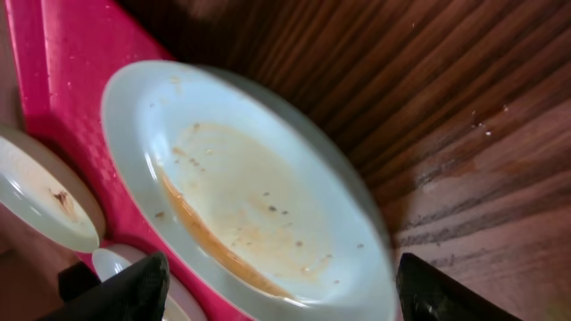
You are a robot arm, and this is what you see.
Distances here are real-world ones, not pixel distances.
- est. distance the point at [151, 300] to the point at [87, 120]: 21 cm
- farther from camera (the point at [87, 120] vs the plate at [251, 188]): The point at [87, 120]
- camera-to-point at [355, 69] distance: 11 cm
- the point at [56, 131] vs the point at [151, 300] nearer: The point at [151, 300]
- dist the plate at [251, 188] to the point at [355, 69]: 7 cm
